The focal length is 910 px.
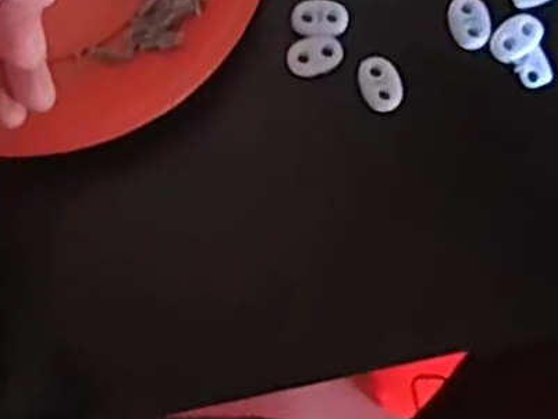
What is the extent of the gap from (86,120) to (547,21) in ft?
0.632

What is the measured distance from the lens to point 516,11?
0.386 m

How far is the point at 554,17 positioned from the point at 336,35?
0.090 meters

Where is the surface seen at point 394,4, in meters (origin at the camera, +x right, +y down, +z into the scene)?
(0.048, -0.087, 0.390)

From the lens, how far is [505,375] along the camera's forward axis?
1.494 ft

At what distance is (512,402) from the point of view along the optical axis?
17.96 inches

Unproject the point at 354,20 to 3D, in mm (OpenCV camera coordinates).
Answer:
(31, -80, 387)

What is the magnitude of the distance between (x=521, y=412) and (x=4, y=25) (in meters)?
0.307

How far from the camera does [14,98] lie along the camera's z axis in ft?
0.978

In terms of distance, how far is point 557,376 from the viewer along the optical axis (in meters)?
0.454

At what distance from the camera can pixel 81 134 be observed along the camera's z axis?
338 mm

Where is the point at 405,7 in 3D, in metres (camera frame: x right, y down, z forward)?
(0.053, -0.085, 0.391)

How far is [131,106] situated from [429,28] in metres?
0.133

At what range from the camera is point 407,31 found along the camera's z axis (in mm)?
393

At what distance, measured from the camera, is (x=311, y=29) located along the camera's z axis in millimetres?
375

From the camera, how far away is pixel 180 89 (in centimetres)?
34.9
